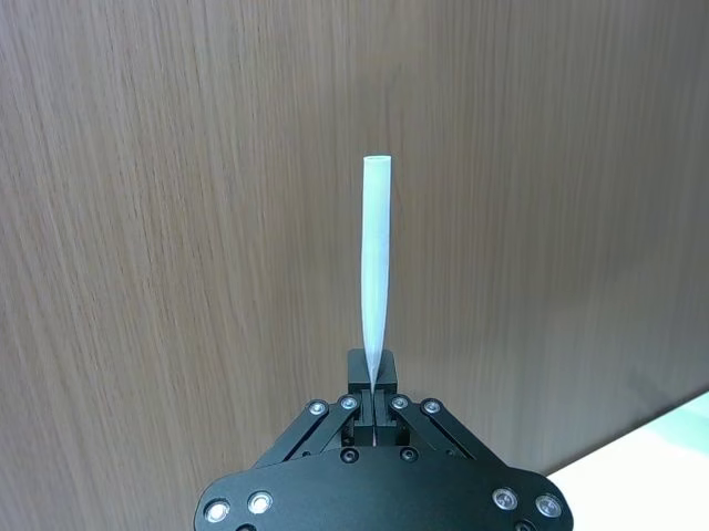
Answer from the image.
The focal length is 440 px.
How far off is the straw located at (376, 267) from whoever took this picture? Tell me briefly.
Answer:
6.1 in, roughly.
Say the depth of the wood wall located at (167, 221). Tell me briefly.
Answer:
The depth is 9.2 in.
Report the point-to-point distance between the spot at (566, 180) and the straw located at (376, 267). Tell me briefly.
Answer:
My estimate is 11.2 in.
